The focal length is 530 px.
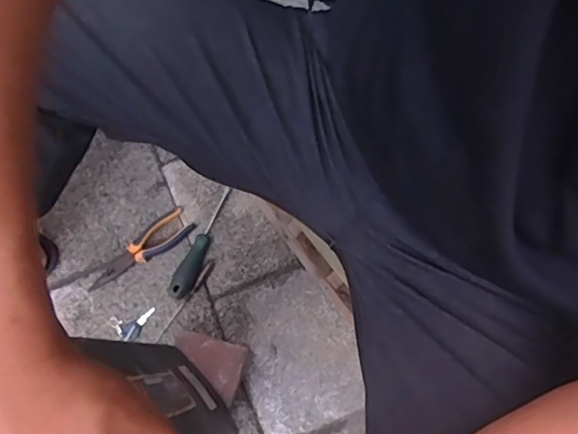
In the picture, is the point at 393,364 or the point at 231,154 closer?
the point at 393,364

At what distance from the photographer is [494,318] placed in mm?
430

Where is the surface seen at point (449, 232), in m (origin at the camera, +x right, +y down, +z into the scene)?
(0.109, 0.011, 0.359)

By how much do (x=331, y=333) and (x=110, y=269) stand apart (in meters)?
0.368

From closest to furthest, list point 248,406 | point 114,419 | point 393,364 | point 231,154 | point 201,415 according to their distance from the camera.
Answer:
point 114,419, point 393,364, point 231,154, point 201,415, point 248,406

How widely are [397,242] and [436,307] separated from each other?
0.063m

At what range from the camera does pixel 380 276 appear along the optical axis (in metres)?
0.471

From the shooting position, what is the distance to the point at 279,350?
32.90 inches

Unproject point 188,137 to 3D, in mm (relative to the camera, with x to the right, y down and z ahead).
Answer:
(-99, -79, 522)

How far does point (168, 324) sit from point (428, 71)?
652 mm

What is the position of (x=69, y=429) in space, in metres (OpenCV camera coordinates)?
(-0.075, 0.072, 0.179)

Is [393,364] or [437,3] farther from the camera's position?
[393,364]

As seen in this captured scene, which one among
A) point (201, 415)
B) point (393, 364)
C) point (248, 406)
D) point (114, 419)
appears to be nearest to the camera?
point (114, 419)

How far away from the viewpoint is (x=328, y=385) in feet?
2.680

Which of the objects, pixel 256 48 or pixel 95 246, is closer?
pixel 256 48

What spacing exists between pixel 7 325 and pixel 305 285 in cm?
70.6

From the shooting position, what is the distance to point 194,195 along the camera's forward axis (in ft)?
2.923

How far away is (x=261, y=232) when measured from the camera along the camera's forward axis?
0.877 m

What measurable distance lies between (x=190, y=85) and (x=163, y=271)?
0.436 m

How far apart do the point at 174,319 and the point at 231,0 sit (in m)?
0.515

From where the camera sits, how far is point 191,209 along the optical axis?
0.888 meters

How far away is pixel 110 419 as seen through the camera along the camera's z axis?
19.1cm

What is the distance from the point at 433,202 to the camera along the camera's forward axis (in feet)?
1.160
